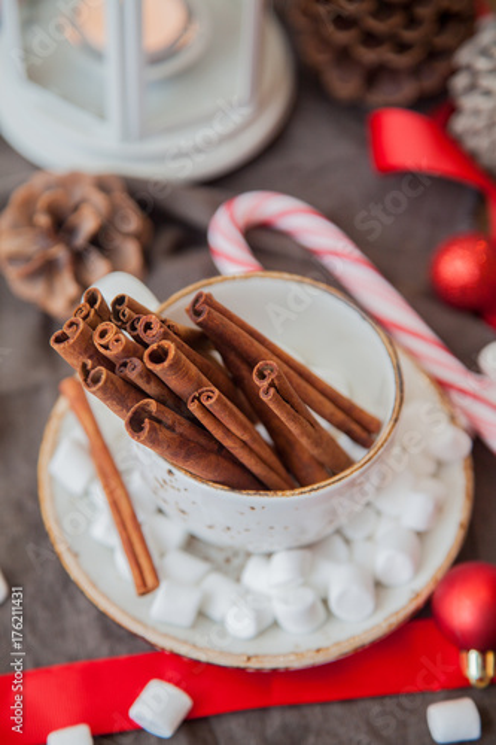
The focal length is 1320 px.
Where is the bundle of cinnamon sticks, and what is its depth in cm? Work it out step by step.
Position in the image: (212, 392)
Edge pixels: (63, 327), (352, 461)
Size in pixels = √((352 − 63)² + (461 − 327)²) = 319 px
True size ≈ 10.0 cm
Depth = focal length × true size / size in pixels = 1320 × 10.0 / 319 = 41.4 cm
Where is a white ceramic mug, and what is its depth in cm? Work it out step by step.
Position in the image: (334, 361)
Edge pixels: (250, 549), (316, 283)
Size in pixels = √((316 − 250)² + (549 − 283)²) = 274 px
True size ≈ 9.3 cm
Depth = focal length × true size / size in pixels = 1320 × 9.3 / 274 = 44.8 cm
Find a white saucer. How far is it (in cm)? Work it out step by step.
Position in the image: (230, 562)
Edge pixels: (66, 568), (447, 568)
Size in pixels = 447 − 66 = 381 px
True size ≈ 13.2 cm
Depth = focal length × true size / size in pixels = 1320 × 13.2 / 381 = 45.7 cm
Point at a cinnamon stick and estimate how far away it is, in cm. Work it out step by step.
Position in the image: (113, 492)
Edge pixels: (70, 377), (152, 590)
Size in pixels = √((152 − 70)² + (590 − 377)²) = 228 px
True size ≈ 8.1 cm
Depth = focal length × true size / size in pixels = 1320 × 8.1 / 228 = 46.9 cm
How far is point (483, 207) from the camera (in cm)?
59.7
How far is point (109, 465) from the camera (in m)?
0.476
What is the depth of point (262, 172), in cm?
60.3
